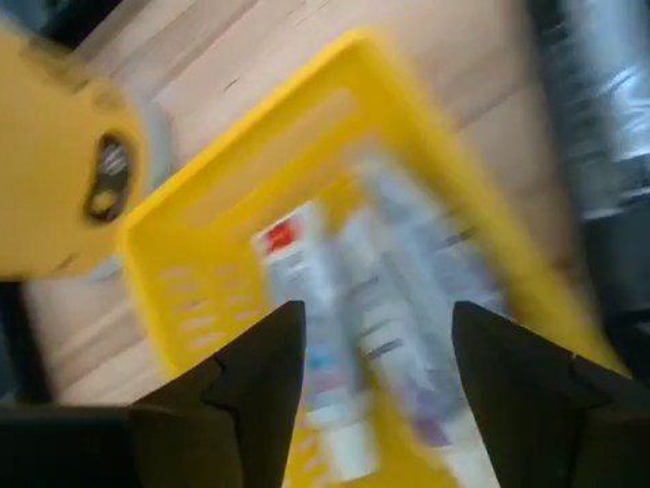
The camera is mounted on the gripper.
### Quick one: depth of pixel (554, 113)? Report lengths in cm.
14.5

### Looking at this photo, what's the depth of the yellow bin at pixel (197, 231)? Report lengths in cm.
16.8

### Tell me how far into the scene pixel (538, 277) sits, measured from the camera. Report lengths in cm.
10.0

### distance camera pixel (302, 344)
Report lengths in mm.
99

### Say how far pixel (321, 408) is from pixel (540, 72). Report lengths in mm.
140

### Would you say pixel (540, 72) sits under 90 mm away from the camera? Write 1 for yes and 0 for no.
0

